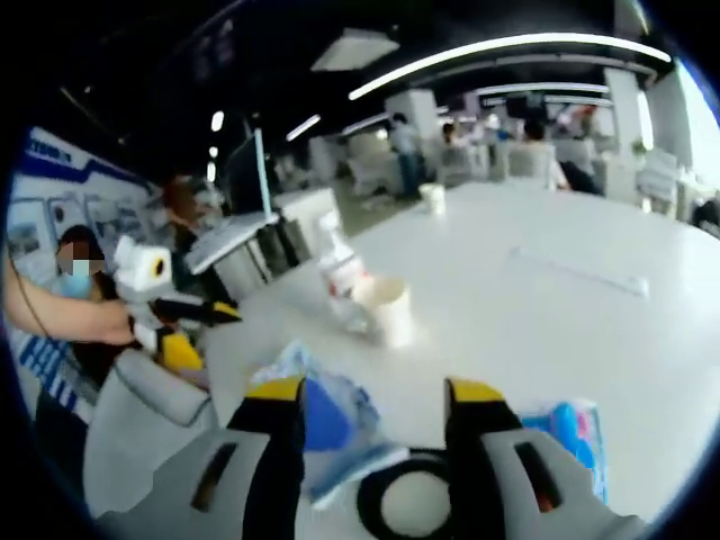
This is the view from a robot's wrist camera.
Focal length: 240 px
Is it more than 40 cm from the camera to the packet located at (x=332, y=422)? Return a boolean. false
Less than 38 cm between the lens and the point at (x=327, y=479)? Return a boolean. true
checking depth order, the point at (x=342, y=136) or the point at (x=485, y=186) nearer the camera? The point at (x=485, y=186) is closer to the camera.
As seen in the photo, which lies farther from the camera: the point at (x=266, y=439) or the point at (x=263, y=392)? The point at (x=263, y=392) is the farther one.
